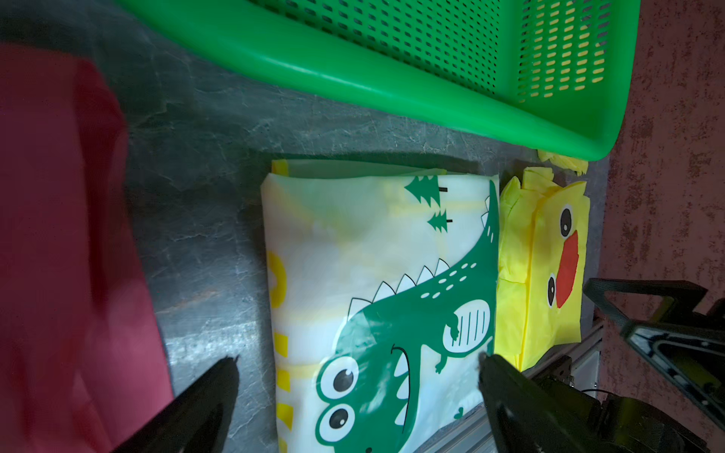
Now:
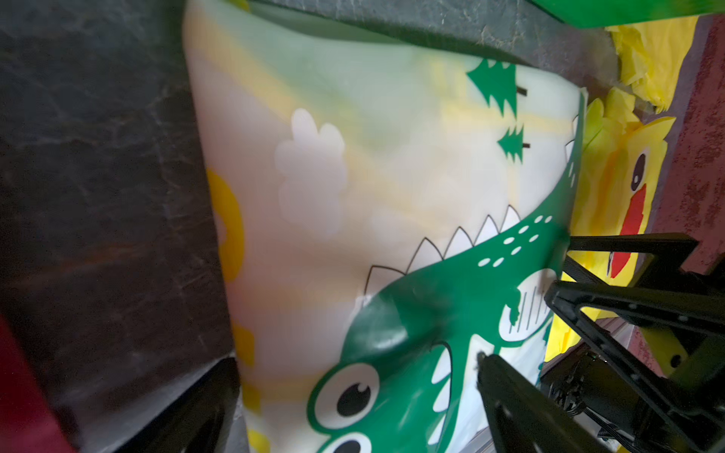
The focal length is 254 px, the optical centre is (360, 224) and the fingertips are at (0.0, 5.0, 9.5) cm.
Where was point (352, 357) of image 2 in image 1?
[342, 353]
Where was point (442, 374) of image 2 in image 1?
[401, 371]
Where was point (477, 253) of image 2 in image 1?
[419, 289]
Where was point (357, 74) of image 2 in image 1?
[343, 197]
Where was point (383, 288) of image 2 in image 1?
[359, 311]
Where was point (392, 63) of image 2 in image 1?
[362, 188]
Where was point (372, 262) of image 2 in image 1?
[352, 296]
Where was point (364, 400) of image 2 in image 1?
[349, 381]
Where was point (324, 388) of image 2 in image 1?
[326, 371]
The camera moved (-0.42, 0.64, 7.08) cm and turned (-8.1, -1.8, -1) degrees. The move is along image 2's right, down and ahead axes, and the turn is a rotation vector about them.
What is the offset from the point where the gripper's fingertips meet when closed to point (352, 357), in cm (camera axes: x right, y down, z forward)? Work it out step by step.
Match in image 1: (342, 353)
Lens distortion: small, but non-square pixels can throw off triangulation
Depth by eye ≈ 8.4 cm
Right of the camera ≈ -0.2 cm
Down from the camera ≈ 4.2 cm
From the fingertips = (right, down, depth) - fingertips = (-0.2, 4.2, 8.4) - (0.0, 5.0, 9.5) = (-0.2, -0.8, -1.1) cm
Between the fingers? maybe
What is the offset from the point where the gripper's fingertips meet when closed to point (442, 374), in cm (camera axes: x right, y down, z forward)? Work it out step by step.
Match in image 1: (401, 371)
Lens distortion: small, but non-square pixels can throw off triangulation
Depth by eye ≈ 11.4 cm
Right of the camera ≈ 3.7 cm
Down from the camera ≈ 6.3 cm
From the fingertips = (right, down, depth) - fingertips = (3.7, 6.3, 11.4) - (0.0, 5.0, 9.5) = (3.7, 1.3, 1.9) cm
Between the fingers? no
